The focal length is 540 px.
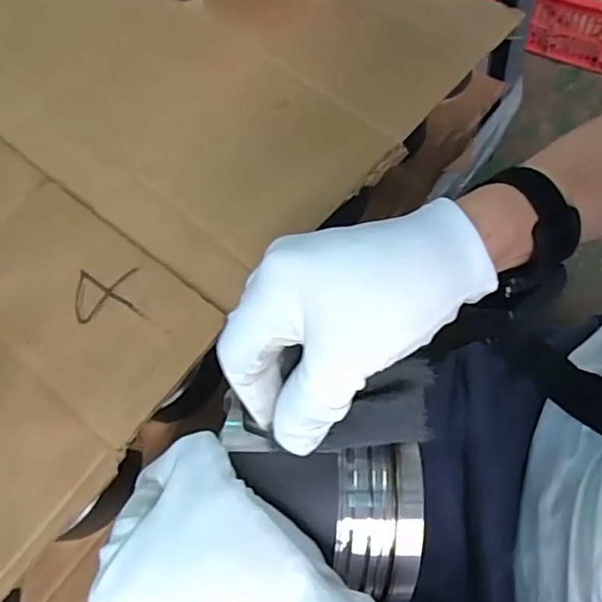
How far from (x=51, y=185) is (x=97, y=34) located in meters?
0.20

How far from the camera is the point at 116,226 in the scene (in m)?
0.49

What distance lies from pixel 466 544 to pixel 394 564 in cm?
10.4

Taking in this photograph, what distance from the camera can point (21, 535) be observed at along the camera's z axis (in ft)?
1.39

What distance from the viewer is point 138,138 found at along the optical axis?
0.54 meters

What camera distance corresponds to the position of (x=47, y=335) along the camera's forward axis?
0.47m

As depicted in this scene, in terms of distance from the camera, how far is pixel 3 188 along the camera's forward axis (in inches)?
20.94

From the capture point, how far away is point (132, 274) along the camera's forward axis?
47.0 cm

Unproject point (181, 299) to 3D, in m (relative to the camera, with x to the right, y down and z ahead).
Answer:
(-0.091, -0.003, 0.454)

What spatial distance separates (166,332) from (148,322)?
1.8 centimetres

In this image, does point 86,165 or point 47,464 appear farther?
point 86,165

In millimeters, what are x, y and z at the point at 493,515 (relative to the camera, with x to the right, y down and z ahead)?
(128, 140, 353)

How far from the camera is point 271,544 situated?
22.3 cm

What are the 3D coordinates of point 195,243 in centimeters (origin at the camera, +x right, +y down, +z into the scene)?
(-8.5, -5.1, 47.6)

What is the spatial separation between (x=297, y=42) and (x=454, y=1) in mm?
178

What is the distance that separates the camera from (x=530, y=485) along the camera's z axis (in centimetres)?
34.3

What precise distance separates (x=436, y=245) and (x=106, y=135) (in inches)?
16.41

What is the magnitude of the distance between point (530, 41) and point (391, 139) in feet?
2.29

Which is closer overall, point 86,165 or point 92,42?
point 86,165

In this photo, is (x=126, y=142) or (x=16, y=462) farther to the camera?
(x=126, y=142)

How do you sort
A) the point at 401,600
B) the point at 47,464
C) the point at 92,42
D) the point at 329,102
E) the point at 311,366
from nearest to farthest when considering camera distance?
the point at 311,366 < the point at 401,600 < the point at 47,464 < the point at 329,102 < the point at 92,42

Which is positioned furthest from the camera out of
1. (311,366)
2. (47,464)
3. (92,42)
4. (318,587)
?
(92,42)

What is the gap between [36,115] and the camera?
56.6cm
